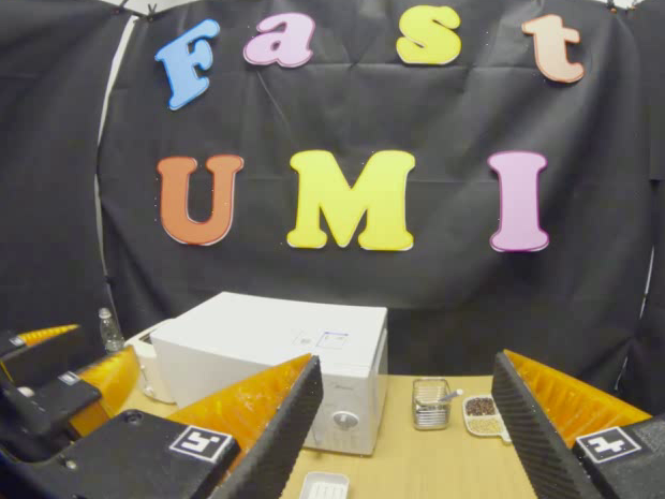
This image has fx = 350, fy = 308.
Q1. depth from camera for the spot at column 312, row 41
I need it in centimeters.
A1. It's about 88.5 cm away.

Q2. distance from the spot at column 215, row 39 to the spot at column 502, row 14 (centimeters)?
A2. They're about 96.8 cm apart.

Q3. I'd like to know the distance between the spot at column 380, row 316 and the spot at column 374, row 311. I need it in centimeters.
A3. Looks like 2.9 cm.

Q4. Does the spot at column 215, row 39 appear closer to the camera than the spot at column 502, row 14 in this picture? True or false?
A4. False

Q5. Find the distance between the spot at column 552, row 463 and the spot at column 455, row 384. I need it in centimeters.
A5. approx 83.5 cm

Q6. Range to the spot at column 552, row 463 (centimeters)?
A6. The depth is 6.1 cm.

